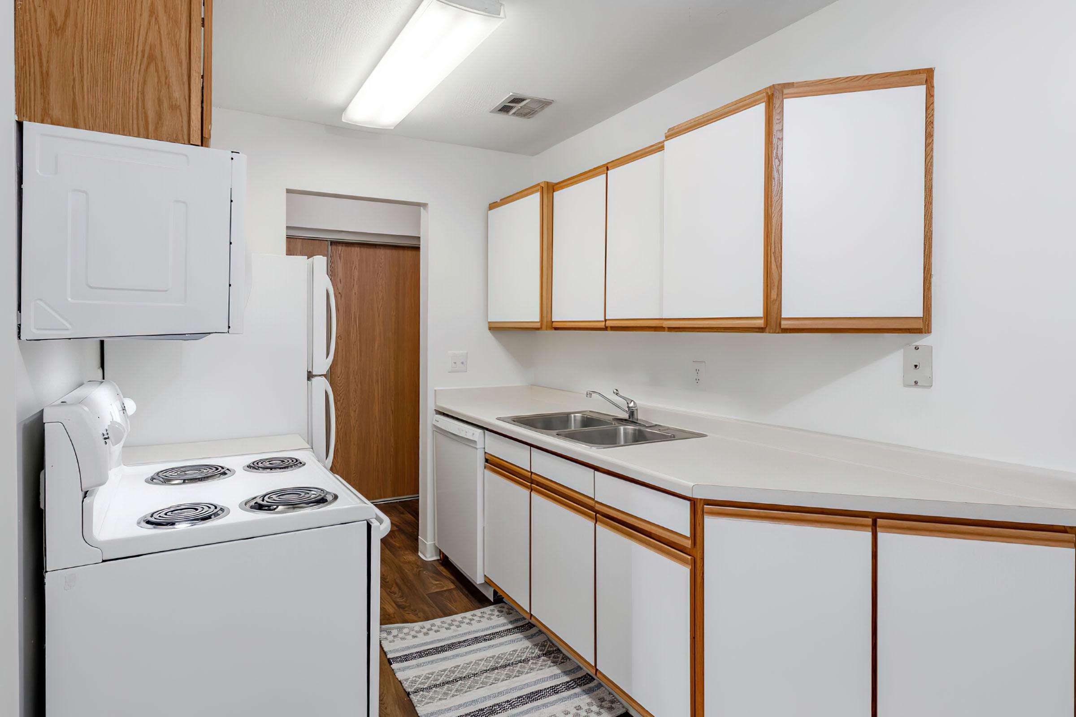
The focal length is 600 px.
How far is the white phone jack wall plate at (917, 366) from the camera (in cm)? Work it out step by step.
Edges: (918, 344), (918, 387)
True size ≈ 13.0 cm
Size in pixels = 387 − 344 = 43 px
Distance = focal length × true size ÷ size in pixels = 600 × 13.0 ÷ 43 = 181.4 cm
